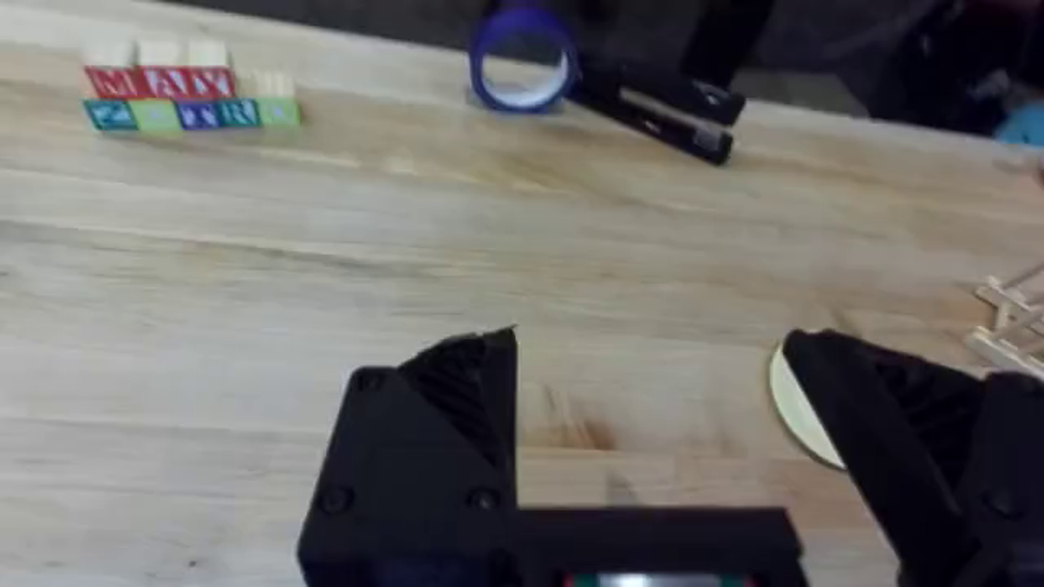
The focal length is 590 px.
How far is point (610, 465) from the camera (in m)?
0.402
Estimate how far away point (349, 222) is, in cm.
46.4
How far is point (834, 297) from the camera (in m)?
0.521
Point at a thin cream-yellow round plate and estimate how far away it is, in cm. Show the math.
Location: (795, 410)
Opposite edges: (770, 361), (821, 458)
Apparent size = sqrt((821 - 770)^2 + (458 - 361)^2) = 110 px
Physical size: about 7.9 cm
Depth = focal length * physical size / apparent size = 590 * 7.9 / 110 = 42.4 cm
